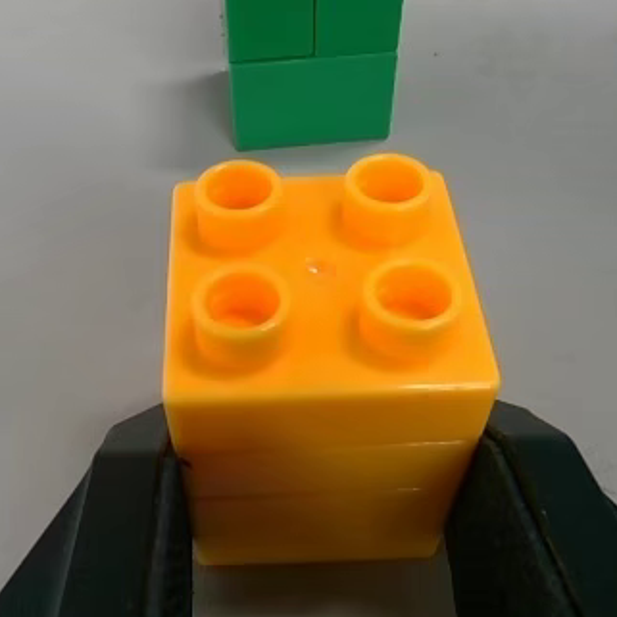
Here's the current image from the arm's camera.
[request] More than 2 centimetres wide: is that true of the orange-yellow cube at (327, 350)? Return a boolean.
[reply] True
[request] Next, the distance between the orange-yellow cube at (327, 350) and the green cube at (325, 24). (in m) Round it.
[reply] Around 0.09 metres, point to point.
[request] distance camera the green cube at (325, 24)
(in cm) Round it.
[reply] It's about 14 centimetres away.
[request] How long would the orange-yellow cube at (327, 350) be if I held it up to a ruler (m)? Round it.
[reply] 0.05 metres or so.
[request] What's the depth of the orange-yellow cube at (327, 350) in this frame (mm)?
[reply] Its depth is about 76 millimetres.
